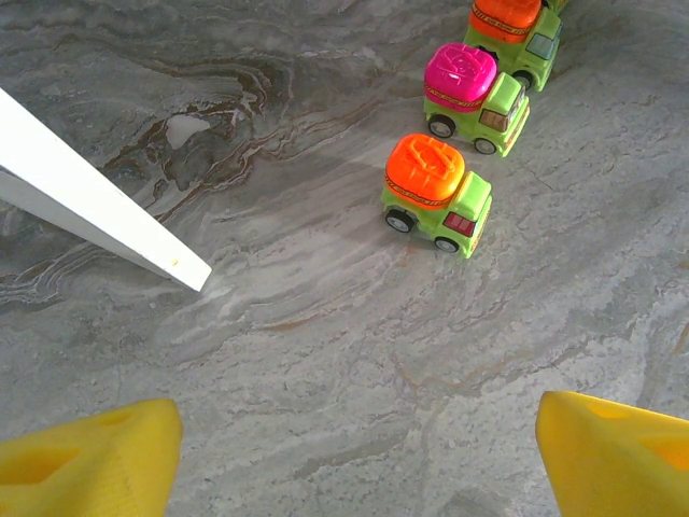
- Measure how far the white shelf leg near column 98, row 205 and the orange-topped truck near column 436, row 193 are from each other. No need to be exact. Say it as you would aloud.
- eleven centimetres
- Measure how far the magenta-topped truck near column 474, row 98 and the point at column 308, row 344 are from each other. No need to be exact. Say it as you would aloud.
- thirteen centimetres
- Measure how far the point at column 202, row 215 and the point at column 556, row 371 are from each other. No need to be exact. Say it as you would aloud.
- seventeen centimetres
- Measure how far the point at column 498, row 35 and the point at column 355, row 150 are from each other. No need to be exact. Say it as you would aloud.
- nine centimetres
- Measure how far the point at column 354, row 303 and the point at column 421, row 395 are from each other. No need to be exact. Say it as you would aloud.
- five centimetres
